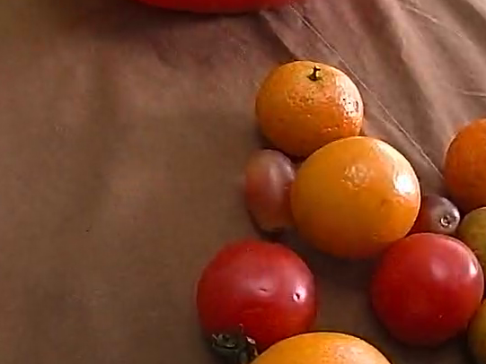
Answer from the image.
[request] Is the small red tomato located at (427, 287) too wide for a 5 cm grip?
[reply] No.
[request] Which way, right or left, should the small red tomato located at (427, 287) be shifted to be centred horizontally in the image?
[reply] Left.
